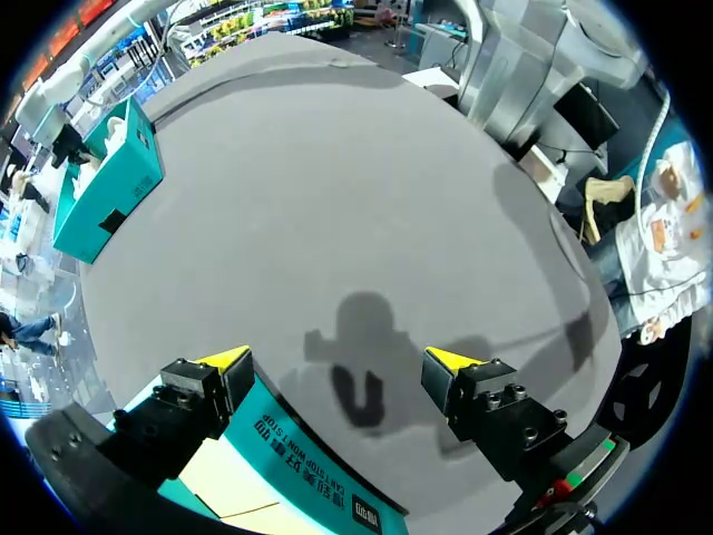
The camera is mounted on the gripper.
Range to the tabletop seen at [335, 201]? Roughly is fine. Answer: ~34 centimeters.
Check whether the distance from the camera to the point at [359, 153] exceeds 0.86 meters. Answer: No.
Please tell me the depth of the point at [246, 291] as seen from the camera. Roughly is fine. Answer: ~30 centimeters.
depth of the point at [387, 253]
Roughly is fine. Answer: ~32 centimeters.
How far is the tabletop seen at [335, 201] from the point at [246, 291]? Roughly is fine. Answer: ~18 centimeters.
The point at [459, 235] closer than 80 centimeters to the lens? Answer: Yes.
